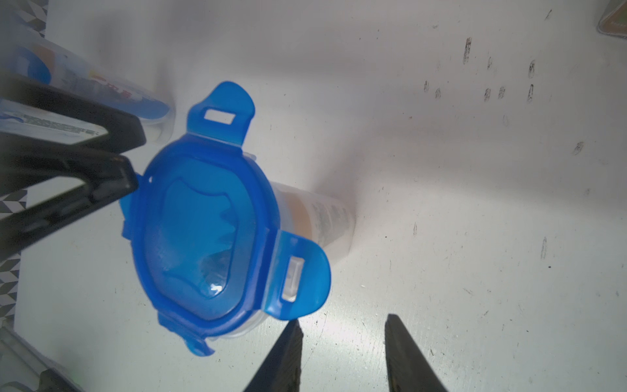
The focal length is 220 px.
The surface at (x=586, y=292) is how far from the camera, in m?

0.166m.

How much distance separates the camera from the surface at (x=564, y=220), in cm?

17.2cm.

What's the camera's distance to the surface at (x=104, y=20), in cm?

39.6cm.

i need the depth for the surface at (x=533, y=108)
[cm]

18.1cm.

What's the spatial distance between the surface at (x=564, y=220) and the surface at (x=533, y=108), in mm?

88mm.

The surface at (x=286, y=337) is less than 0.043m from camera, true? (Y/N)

N.

